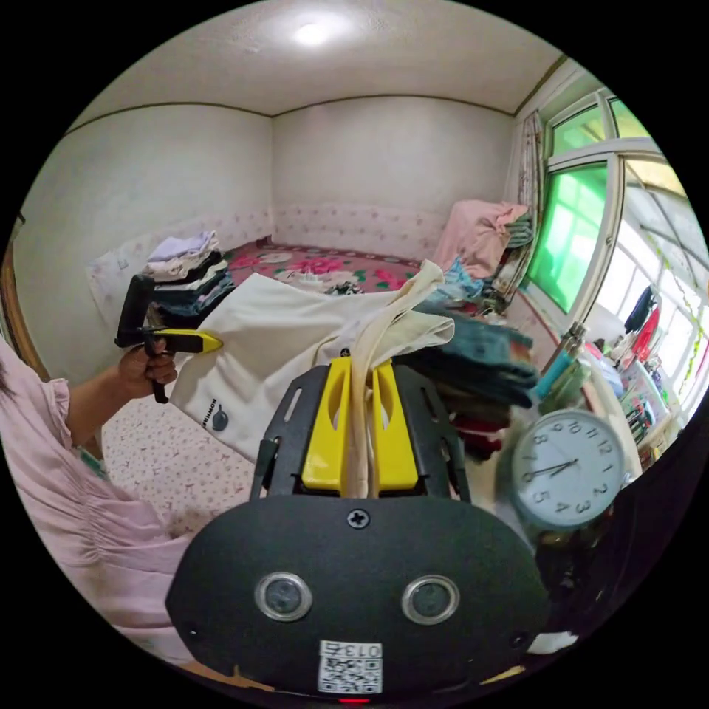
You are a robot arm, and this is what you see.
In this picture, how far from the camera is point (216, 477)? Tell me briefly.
It's about 0.5 metres away.

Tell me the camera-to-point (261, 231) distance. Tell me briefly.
I'd say 2.9 metres.

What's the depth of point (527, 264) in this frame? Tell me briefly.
Estimated at 1.3 metres.

